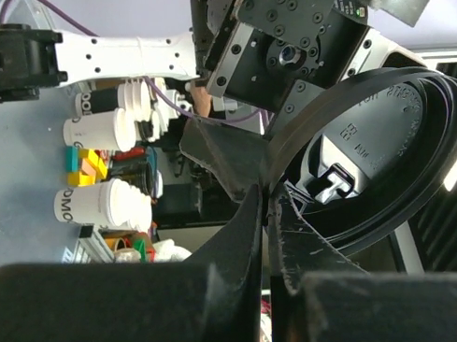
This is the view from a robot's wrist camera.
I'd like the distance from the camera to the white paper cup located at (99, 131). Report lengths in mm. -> 810 millimetres
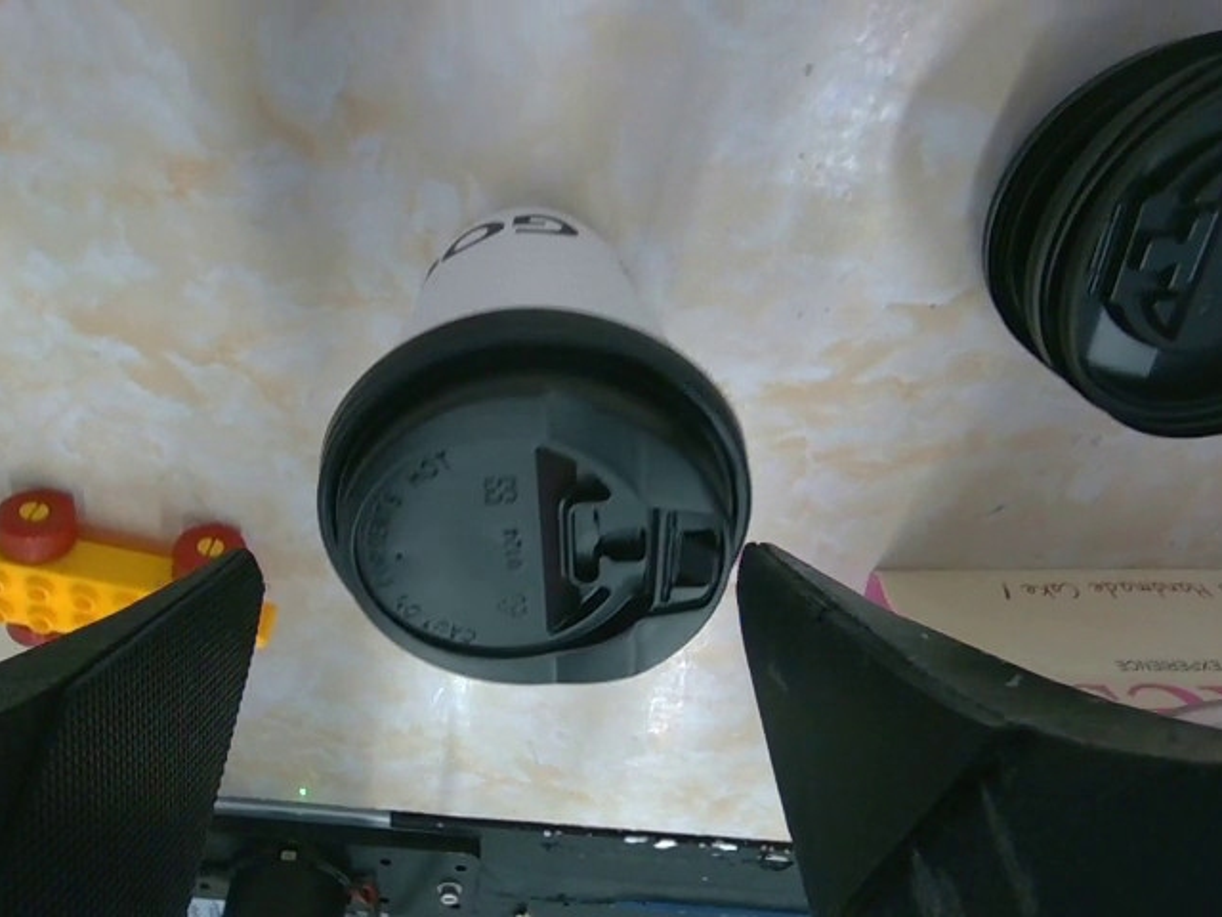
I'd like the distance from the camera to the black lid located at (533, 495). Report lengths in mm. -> 155 millimetres
